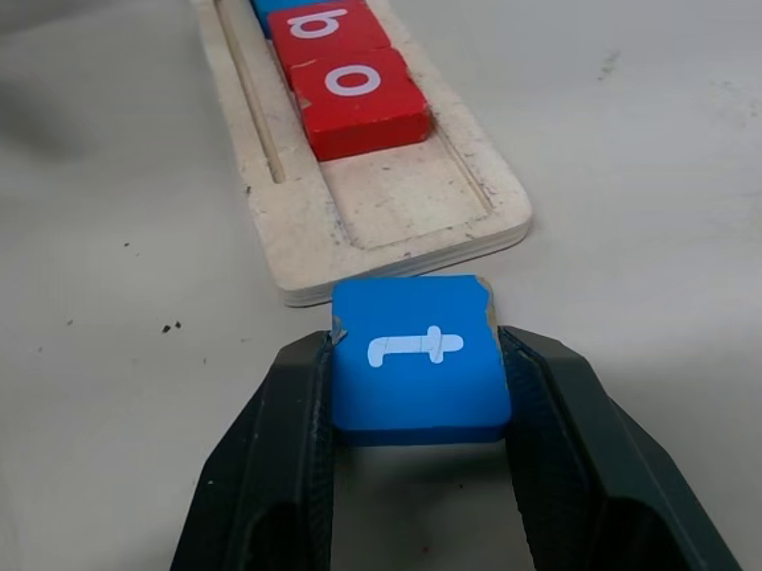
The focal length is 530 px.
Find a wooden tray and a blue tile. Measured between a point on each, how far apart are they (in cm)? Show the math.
Wooden tray: pixel (417, 208), depth ~ 11.9 cm
Blue tile: pixel (420, 380), depth ~ 8.7 cm
Gap in the image plane ~ 3.4 cm
Depth gap = 11.9 - 8.7 = 3.2 cm
Straight-line distance = sqrt(gap in the image plane**2 + depth gap**2) = sqrt(3.4**2 + 3.2**2) = 4.7 cm
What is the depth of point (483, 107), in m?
0.14
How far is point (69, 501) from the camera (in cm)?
8.8
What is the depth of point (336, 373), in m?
0.09
